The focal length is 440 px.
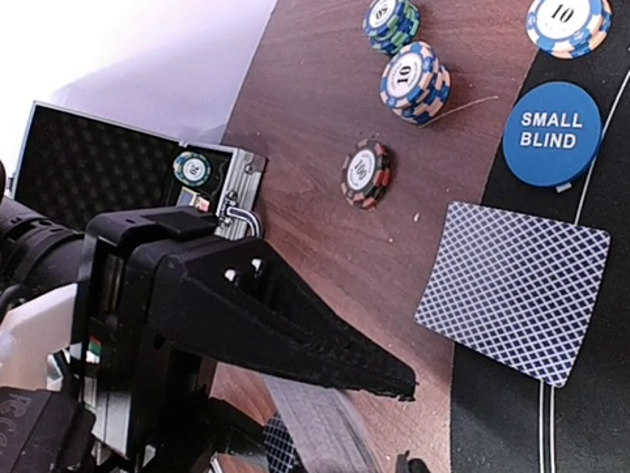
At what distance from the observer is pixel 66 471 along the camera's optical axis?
0.236 ft

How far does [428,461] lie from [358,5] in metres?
0.332

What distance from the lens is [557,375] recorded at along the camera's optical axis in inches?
5.72

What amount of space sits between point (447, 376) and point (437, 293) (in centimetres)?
4.1

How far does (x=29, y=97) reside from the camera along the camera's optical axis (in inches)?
18.26

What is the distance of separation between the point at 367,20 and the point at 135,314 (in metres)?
0.257

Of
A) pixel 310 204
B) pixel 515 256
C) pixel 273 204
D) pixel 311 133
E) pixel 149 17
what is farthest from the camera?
pixel 149 17

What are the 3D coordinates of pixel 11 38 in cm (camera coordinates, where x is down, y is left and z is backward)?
(-24.1, 38.0, -42.4)

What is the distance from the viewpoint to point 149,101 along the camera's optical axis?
0.539 m

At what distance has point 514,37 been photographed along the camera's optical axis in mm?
197

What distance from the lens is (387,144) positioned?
268mm

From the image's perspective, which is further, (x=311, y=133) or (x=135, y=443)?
(x=311, y=133)

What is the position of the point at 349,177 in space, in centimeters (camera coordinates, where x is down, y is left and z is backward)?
(-3.8, -2.2, -28.1)

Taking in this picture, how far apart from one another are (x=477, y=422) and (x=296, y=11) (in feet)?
1.415

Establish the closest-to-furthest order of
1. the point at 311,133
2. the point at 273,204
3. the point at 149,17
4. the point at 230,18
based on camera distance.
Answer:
1. the point at 311,133
2. the point at 273,204
3. the point at 149,17
4. the point at 230,18

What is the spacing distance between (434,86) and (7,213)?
0.712 feet

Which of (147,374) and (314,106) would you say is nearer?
(147,374)

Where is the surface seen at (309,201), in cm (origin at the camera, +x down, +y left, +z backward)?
(-2.6, 0.4, -33.1)

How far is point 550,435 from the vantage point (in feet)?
0.467

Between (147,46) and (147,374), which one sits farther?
(147,46)

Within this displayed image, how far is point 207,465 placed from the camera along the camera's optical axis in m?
0.146

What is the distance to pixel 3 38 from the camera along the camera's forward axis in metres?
0.419

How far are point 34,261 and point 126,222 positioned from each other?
0.050 metres
